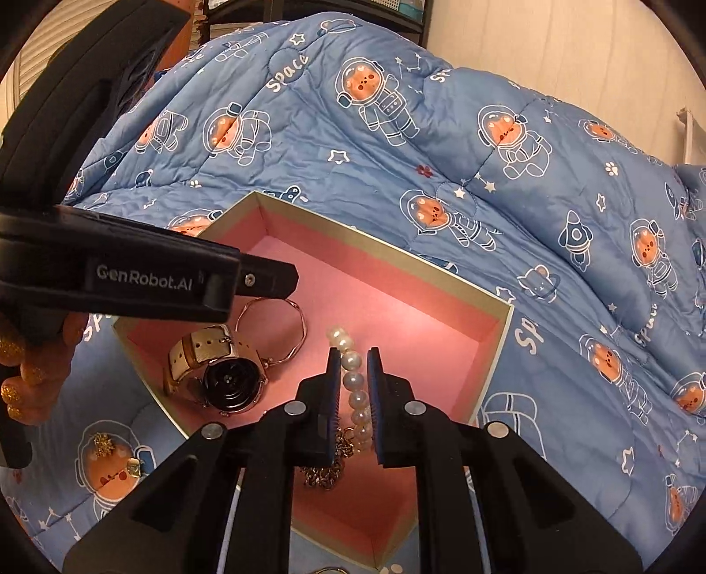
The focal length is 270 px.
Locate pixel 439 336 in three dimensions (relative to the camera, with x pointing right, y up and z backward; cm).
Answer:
(5.8, -3.4, -17.3)

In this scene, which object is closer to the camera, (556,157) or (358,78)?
(556,157)

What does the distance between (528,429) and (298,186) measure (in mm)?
332

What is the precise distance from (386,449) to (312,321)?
0.416ft

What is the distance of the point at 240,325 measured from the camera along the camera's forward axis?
0.588 ft

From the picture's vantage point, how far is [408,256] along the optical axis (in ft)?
0.503

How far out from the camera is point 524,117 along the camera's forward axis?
244 millimetres

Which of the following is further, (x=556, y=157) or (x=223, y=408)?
(x=556, y=157)

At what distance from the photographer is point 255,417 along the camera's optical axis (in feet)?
0.462

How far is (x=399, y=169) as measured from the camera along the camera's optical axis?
318mm

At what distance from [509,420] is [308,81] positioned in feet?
1.384

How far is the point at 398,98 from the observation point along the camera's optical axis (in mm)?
276

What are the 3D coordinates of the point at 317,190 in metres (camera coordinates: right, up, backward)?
(-0.042, 0.112, -0.306)

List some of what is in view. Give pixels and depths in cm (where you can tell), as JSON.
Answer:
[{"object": "pearl strand", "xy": [354, 379]}, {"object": "metal chain", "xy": [331, 472]}, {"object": "thin gold bangle", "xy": [282, 331]}, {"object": "pink-lined box", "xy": [498, 335], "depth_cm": 12.8}, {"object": "tan strap", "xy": [210, 346], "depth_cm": 11.1}, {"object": "space-print quilt", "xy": [530, 199], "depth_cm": 25.1}]

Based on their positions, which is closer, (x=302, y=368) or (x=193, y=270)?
(x=193, y=270)

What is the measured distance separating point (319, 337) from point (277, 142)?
272 millimetres

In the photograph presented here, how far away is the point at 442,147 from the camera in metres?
0.287

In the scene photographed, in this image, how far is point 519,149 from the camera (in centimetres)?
24.5
